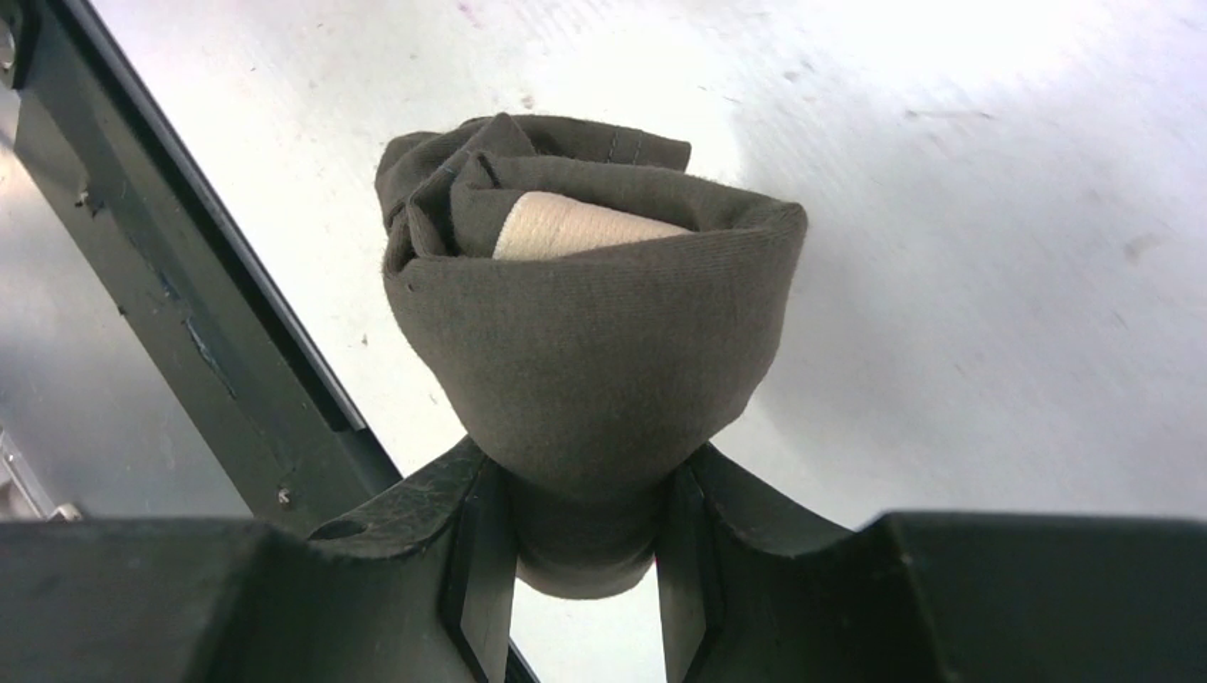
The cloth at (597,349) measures 5.5 centimetres across.
